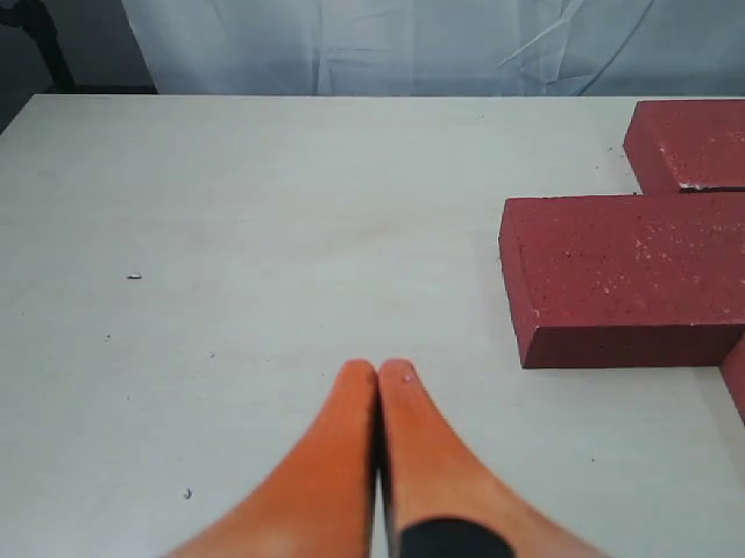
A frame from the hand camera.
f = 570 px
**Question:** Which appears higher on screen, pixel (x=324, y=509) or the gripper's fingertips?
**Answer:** the gripper's fingertips

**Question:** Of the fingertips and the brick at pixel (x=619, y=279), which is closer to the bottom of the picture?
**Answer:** the fingertips

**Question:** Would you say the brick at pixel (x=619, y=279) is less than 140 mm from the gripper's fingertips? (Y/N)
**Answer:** N

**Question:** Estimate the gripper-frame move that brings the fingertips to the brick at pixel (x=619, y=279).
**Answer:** 159 mm right / 75 mm down / 242 mm forward

